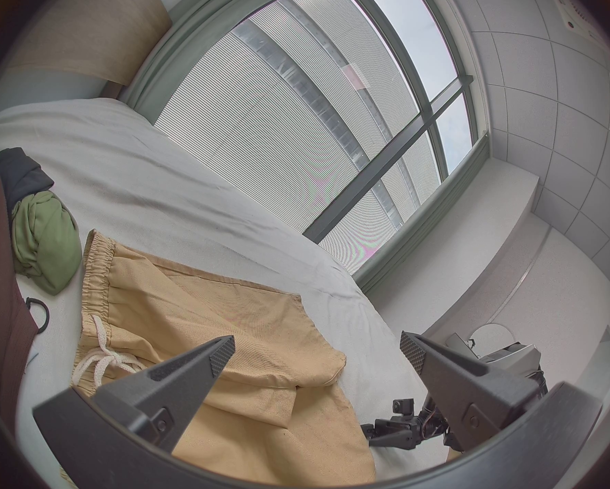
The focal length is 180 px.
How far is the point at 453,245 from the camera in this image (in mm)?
1636

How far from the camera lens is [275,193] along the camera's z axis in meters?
1.270

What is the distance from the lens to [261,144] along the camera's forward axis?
104.1 cm

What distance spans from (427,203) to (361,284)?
1.157m

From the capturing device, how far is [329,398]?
264 millimetres

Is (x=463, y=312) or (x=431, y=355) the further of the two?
(x=463, y=312)

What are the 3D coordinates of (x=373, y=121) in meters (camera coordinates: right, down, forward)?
(0.539, -0.989, 1.200)

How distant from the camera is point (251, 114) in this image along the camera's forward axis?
0.916m

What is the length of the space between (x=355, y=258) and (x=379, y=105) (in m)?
1.436

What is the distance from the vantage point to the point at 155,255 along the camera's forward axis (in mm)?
249

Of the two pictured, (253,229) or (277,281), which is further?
(253,229)

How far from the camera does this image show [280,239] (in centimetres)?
84.0

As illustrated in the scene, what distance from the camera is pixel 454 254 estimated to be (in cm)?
159.4

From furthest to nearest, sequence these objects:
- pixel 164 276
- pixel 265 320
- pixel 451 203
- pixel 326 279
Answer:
pixel 451 203
pixel 326 279
pixel 265 320
pixel 164 276

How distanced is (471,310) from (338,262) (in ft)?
6.682

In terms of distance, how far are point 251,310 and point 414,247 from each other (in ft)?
6.880

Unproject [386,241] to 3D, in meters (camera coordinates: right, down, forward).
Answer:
(0.895, -0.038, 1.833)

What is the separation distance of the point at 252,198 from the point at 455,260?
6.904 ft

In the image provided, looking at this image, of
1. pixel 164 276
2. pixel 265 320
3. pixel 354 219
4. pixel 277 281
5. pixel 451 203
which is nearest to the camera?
pixel 164 276

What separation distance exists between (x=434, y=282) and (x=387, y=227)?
2.669 feet

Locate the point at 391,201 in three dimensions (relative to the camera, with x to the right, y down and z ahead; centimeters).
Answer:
(82.4, -42.2, 157.9)

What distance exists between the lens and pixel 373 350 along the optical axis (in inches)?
22.86

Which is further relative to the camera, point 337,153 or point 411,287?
point 411,287
